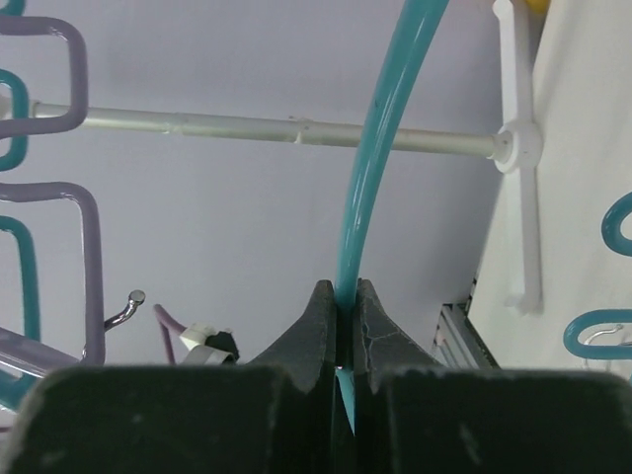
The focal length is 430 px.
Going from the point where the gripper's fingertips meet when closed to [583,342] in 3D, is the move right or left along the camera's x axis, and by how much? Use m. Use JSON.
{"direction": "right", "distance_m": 0.225}

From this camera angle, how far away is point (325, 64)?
52.1 cm

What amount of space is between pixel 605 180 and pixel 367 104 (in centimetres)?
29.6

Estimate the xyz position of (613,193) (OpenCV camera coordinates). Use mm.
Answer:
(249, -37, 336)

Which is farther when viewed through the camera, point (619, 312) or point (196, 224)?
point (196, 224)

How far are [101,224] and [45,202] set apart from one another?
0.069 metres

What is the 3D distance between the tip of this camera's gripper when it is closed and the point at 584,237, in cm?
32.2

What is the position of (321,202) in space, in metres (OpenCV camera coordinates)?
(0.009, -0.048, 0.603)

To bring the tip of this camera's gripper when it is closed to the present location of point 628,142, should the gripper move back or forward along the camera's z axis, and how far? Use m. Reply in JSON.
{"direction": "forward", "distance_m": 0.173}

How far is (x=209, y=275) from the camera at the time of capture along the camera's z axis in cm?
64.3

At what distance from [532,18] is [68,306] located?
0.721 metres

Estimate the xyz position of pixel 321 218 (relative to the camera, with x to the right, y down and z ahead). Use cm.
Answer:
(0.9, -2.6, 61.3)

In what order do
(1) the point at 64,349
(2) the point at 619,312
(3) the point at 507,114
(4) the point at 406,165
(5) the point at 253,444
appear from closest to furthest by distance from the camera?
(5) the point at 253,444, (2) the point at 619,312, (3) the point at 507,114, (4) the point at 406,165, (1) the point at 64,349

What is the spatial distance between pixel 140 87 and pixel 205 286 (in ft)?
0.940

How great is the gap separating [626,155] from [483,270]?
26.3 centimetres

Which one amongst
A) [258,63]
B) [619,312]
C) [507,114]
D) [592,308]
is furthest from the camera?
[258,63]

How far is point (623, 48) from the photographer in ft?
1.080

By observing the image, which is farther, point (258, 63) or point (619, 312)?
point (258, 63)

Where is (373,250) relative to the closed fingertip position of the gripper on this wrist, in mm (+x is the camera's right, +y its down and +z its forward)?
(78, 3, 493)

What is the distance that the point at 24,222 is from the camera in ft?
1.925

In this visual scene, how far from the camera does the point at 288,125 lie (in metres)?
0.430

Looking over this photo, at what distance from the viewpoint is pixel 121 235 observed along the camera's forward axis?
23.83 inches

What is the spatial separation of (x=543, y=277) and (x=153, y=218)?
1.613 feet

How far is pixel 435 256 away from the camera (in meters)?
0.654

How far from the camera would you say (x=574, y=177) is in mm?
386

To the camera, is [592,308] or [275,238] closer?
[592,308]

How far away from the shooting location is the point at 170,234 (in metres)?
0.609
